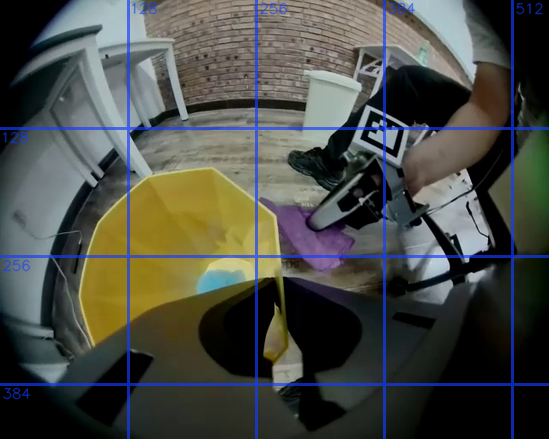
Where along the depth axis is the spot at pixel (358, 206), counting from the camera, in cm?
15.0 cm
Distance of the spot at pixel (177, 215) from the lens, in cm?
14.8 cm
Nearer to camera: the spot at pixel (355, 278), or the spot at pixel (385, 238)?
The spot at pixel (355, 278)
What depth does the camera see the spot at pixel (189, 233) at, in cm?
17.0 cm
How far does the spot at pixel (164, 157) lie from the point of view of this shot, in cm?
60.4 cm
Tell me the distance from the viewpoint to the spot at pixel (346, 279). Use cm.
34.2 cm
